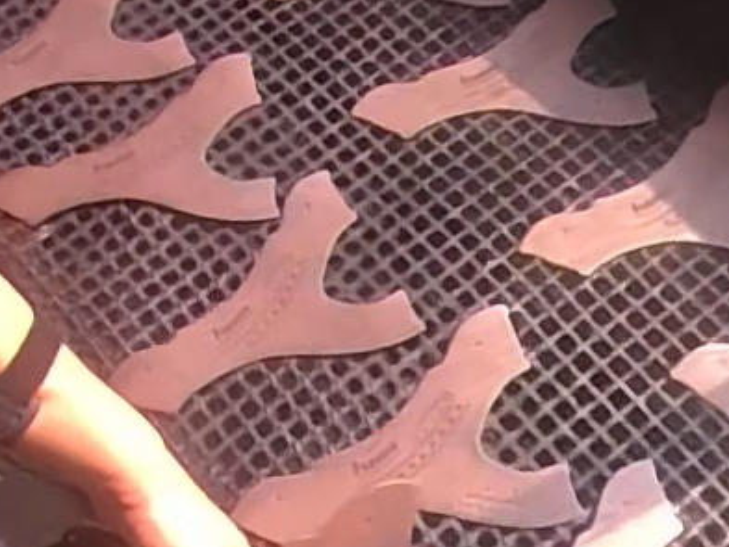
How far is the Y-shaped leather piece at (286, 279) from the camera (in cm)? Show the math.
Edges: (112, 374), (353, 223)
Real size ≈ 20.8 cm
Size in the image = sqrt((353 - 112)^2 + (374 - 223)^2) = 284 px
Focal length ≈ 1040 px
Depth = focal length * real size / size in the image = 1040 * 20.8 / 284 = 76.2 cm
